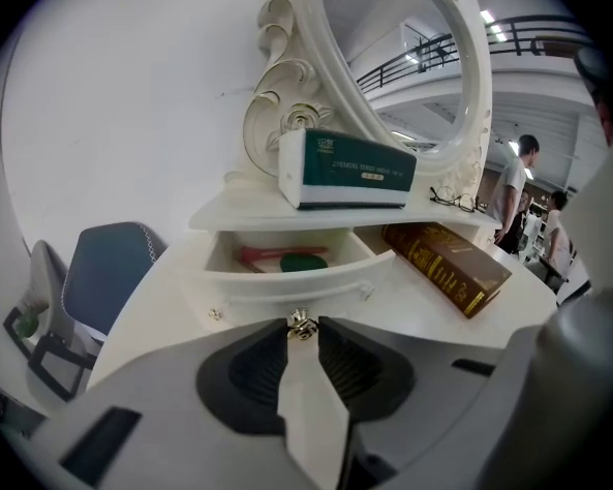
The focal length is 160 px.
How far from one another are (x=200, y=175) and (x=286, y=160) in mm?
178

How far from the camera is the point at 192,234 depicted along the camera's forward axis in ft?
0.947

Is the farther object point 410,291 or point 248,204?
point 410,291

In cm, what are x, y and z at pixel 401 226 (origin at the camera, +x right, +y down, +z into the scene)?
(18.8, -3.6, 28.2)

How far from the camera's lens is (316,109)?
193 millimetres

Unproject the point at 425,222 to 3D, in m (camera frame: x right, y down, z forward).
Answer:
(0.265, -0.050, 0.301)

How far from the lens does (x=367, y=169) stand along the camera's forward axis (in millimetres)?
153

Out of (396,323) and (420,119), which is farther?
(420,119)

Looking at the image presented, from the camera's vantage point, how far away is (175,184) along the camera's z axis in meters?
0.225

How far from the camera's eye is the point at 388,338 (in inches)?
2.59

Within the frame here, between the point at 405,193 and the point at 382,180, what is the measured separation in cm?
5.3

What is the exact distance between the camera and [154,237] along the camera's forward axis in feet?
0.876

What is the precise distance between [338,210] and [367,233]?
19.8cm

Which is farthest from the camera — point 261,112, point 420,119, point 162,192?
point 420,119

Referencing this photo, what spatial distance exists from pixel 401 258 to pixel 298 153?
0.822ft

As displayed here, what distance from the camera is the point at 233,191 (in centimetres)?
22.2

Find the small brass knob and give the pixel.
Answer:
(300,325)

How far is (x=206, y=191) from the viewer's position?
9.73 inches
